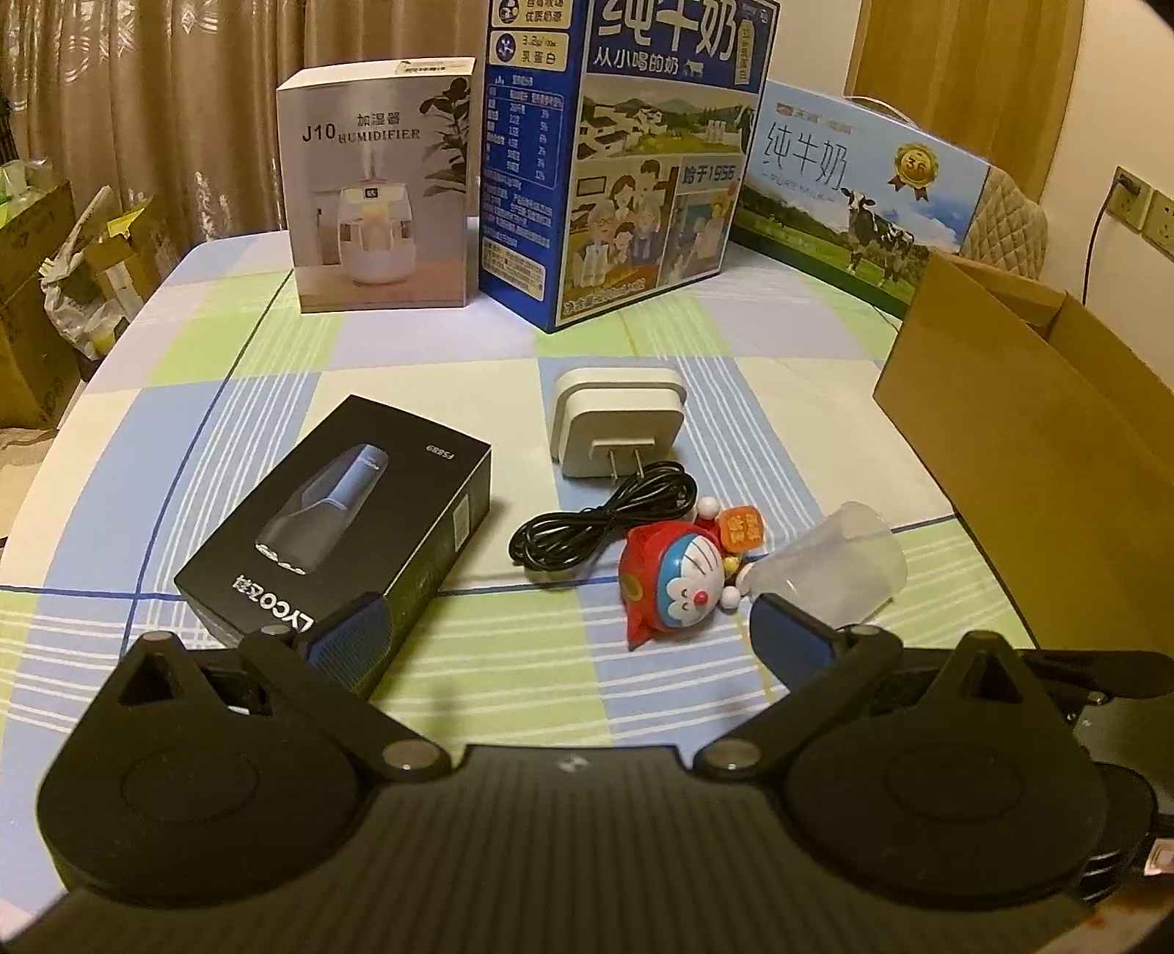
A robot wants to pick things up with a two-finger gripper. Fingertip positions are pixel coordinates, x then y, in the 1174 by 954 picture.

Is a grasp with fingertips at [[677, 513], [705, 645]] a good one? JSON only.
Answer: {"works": true}

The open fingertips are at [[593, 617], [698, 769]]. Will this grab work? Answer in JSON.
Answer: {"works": false, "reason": "misses"}

